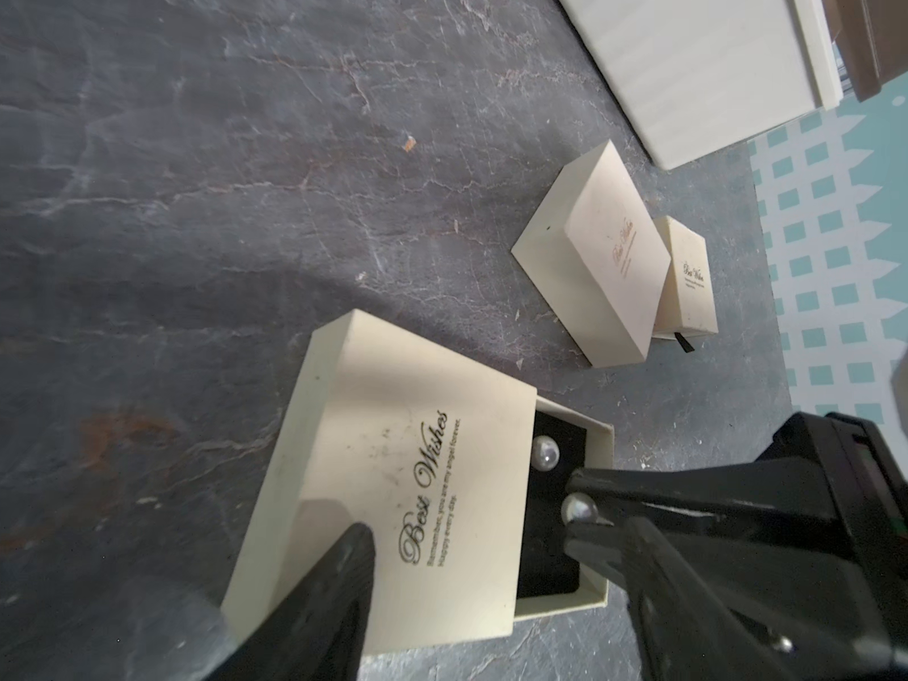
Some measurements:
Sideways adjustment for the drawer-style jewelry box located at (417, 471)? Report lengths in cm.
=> left by 2.3 cm
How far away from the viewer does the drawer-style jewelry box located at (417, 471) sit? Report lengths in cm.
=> 11.3 cm
